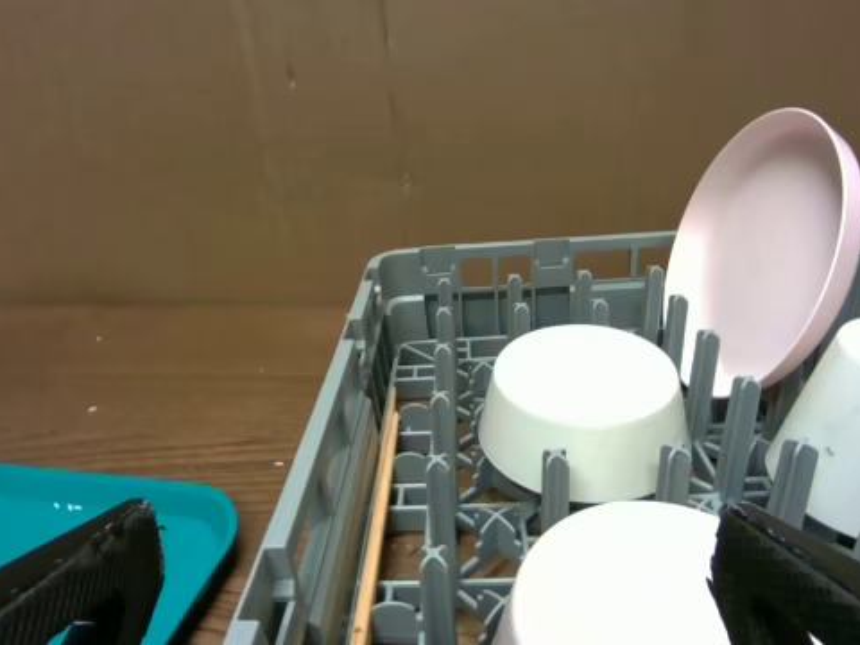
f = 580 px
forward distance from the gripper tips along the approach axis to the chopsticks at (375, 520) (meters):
0.169
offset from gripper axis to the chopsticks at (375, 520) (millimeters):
left 34, down 158
